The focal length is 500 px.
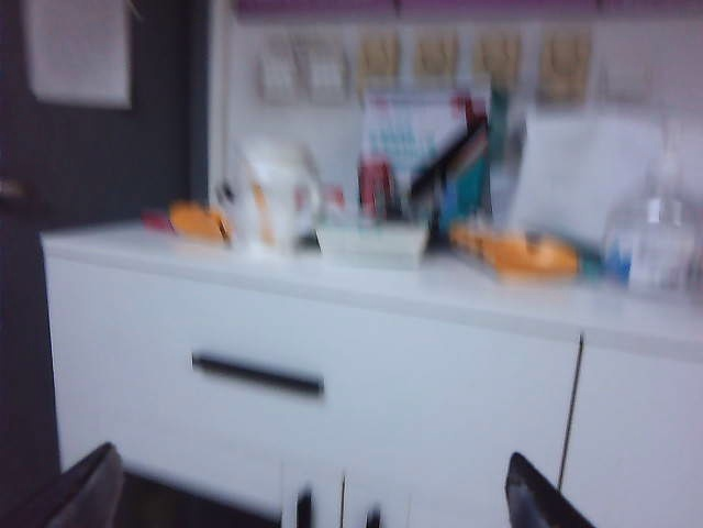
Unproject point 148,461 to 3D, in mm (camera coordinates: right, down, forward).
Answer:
(-250, 238, 600)

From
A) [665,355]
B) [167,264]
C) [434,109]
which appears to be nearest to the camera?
[665,355]

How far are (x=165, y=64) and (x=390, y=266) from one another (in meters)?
0.985

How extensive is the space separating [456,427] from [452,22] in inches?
35.03

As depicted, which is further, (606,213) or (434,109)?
(434,109)

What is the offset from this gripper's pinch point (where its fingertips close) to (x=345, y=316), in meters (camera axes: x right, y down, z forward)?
(-0.003, 0.014, 0.382)

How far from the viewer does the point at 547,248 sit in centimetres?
51.1

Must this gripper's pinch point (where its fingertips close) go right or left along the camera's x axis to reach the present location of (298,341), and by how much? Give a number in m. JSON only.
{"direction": "left", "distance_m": 0.051}

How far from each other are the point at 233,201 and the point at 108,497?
524mm

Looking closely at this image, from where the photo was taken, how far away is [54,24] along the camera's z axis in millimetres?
1010

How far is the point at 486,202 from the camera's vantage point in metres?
0.884

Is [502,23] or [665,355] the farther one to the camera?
[502,23]

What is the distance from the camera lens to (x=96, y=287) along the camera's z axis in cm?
58.1

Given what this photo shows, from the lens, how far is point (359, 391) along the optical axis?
0.486 meters

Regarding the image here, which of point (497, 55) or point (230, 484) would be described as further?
point (497, 55)

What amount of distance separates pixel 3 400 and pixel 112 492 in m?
1.317

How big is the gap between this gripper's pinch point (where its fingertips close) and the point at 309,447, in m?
0.451

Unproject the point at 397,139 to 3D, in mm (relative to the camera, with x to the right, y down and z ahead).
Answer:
(75, -234, 950)

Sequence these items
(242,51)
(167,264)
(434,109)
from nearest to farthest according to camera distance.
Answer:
(167,264), (434,109), (242,51)

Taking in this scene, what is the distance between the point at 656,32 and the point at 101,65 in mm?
1136

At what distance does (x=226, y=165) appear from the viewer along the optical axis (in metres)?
1.300

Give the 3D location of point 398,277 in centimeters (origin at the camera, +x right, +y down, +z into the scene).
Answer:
(4.1, 1.6, 50.5)

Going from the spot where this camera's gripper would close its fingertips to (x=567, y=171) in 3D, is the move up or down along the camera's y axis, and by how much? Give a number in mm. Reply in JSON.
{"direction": "up", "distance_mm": 149}

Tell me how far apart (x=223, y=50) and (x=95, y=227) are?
529 mm

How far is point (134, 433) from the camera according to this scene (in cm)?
59.9

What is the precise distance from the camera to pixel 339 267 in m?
0.532

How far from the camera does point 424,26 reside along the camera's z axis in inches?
42.24
